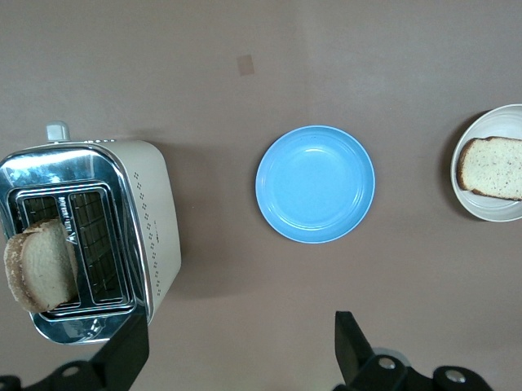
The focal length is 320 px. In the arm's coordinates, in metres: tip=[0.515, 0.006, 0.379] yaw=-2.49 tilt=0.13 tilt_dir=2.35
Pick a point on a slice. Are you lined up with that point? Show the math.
Slice: at (38, 256)
Where the gripper would land: (253, 186)
Error right in the picture ~ -0.236 m
Error up in the picture ~ -0.037 m
Picture right, in the arm's axes = (cos(yaw), sin(yaw)) = (cos(-2.49), sin(-2.49)) = (-0.795, -0.606)
Picture up, in the arm's axes = (-sin(yaw), cos(yaw)) = (0.606, -0.795)
Move = error right * picture right + error up * picture up = -0.236 * (-0.795, -0.606) + (-0.037) * (0.606, -0.795) = (0.165, 0.172) m
Target = tip + move = (0.515, 0.006) + (0.165, 0.172) = (0.680, 0.178) m
Distance to move = sqrt(0.165**2 + 0.172**2) = 0.238 m
Lined up (within 0.02 m)? 0.238 >= 0.02, so no
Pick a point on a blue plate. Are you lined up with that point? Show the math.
Blue plate: at (316, 175)
Where the gripper would land: (253, 186)
Error right in the picture ~ 0.106 m
Error up in the picture ~ 0.017 m
Picture right, in the arm's axes = (cos(yaw), sin(yaw)) = (cos(-2.49), sin(-2.49)) = (-0.795, -0.606)
Picture up, in the arm's axes = (-sin(yaw), cos(yaw)) = (0.606, -0.795)
Move = error right * picture right + error up * picture up = 0.106 * (-0.795, -0.606) + 0.017 * (0.606, -0.795) = (-0.074, -0.078) m
Target = tip + move = (0.515, 0.006) + (-0.074, -0.078) = (0.441, -0.072) m
Distance to move = sqrt((-0.074)**2 + (-0.078)**2) = 0.108 m
Lined up (within 0.02 m)? 0.108 >= 0.02, so no
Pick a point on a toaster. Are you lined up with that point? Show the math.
Toaster: at (108, 191)
Where the gripper would land: (253, 186)
Error right in the picture ~ -0.161 m
Error up in the picture ~ 0.031 m
Picture right, in the arm's axes = (cos(yaw), sin(yaw)) = (cos(-2.49), sin(-2.49)) = (-0.795, -0.606)
Picture up, in the arm's axes = (-sin(yaw), cos(yaw)) = (0.606, -0.795)
Move = error right * picture right + error up * picture up = -0.161 * (-0.795, -0.606) + 0.031 * (0.606, -0.795) = (0.147, 0.073) m
Target = tip + move = (0.515, 0.006) + (0.147, 0.073) = (0.662, 0.079) m
Distance to move = sqrt(0.147**2 + 0.073**2) = 0.164 m
Lined up (within 0.02 m)? 0.164 >= 0.02, so no
